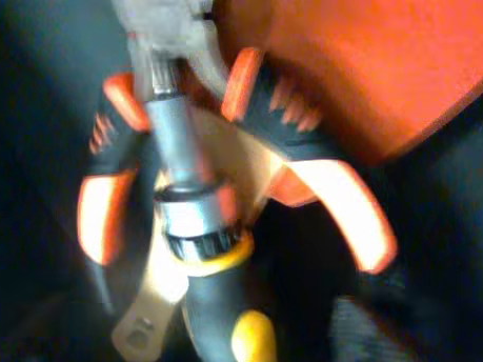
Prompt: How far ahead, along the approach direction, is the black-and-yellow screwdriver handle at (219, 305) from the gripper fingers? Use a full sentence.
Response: The axial distance from the jaws to the black-and-yellow screwdriver handle at (219, 305) is 0.006 m.

